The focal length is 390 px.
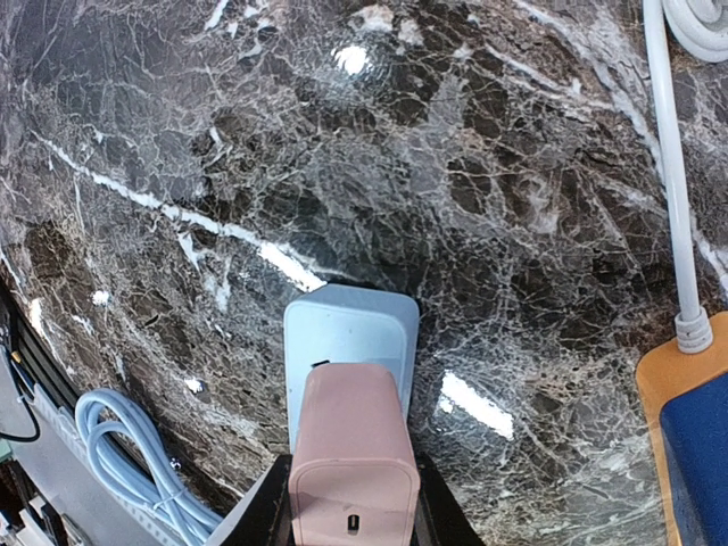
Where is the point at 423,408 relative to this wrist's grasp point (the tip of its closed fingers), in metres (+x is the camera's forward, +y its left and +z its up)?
(0.061, -0.029, -0.004)

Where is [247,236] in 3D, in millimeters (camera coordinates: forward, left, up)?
(163, 45, 16)

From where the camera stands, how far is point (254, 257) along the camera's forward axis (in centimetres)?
16.4

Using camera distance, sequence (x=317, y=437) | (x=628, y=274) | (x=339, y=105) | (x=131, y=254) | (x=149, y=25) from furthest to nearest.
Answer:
(x=131, y=254)
(x=149, y=25)
(x=339, y=105)
(x=628, y=274)
(x=317, y=437)

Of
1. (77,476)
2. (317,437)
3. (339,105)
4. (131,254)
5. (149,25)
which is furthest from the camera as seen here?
(77,476)

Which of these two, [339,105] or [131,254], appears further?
[131,254]

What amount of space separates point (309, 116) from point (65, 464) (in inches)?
19.64

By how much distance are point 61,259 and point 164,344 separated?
11.9cm

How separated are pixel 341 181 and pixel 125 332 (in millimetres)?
174

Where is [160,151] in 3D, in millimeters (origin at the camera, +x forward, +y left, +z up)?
(170, 95, 60)

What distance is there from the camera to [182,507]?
0.684 ft

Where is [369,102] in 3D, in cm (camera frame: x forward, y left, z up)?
(13.0, -0.6, 6.1)

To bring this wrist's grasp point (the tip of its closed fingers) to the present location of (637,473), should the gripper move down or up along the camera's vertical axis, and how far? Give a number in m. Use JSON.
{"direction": "down", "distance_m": 0.037}

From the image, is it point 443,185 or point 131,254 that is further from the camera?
point 131,254

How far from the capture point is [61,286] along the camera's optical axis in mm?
239

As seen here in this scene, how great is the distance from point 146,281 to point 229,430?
96mm

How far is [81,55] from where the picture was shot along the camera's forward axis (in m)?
0.178

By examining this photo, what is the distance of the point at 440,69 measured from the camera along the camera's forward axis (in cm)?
11.8

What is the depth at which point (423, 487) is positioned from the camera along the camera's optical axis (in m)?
0.077

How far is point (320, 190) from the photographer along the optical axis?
0.478 feet

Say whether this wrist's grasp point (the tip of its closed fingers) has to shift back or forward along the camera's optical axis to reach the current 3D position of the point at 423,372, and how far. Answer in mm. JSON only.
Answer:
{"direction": "forward", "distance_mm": 56}

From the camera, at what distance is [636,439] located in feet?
0.404

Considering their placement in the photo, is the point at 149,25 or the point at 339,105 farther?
the point at 149,25

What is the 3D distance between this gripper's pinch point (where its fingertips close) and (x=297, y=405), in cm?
5.2

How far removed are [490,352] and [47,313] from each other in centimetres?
33.7

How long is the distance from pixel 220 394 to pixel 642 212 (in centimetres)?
21.0

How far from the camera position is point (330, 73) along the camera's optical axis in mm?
132
